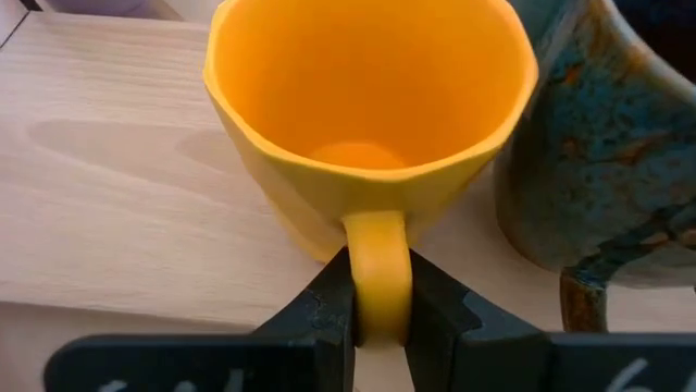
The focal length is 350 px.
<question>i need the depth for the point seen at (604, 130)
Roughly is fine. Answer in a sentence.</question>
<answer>Looking through the camera, the point seen at (604, 130) is about 85mm away.</answer>
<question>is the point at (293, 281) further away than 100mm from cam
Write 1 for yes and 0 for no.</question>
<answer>1</answer>
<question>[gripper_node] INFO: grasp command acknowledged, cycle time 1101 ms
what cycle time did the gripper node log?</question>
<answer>It logged a cycle time of 1101 ms.</answer>
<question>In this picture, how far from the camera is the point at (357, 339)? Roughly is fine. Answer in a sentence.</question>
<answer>The z-distance from the camera to the point at (357, 339) is 82mm.</answer>
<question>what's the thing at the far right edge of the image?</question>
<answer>a mottled blue-green and brown mug</answer>
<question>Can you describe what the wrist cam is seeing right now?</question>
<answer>A black two-finger gripper has its fingers on either side of the handle of an empty yellow mug with a faceted rim. To the right is a mottled blue-green and brown mug, partly cut off by the frame. Both are on a light wood-grain surface.</answer>
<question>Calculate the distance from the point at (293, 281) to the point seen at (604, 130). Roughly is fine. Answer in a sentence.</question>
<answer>Taking depth into account, the point at (293, 281) and the point seen at (604, 130) are 137mm apart.</answer>
